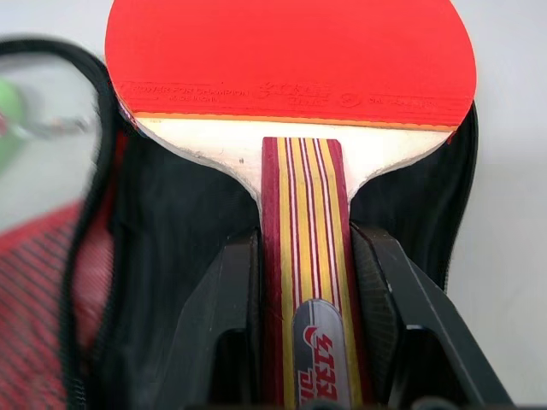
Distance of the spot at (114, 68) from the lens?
11.3cm

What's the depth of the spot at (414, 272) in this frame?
6.8cm

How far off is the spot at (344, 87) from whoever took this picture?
12.0cm

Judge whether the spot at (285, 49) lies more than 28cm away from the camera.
No

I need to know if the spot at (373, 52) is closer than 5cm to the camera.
No

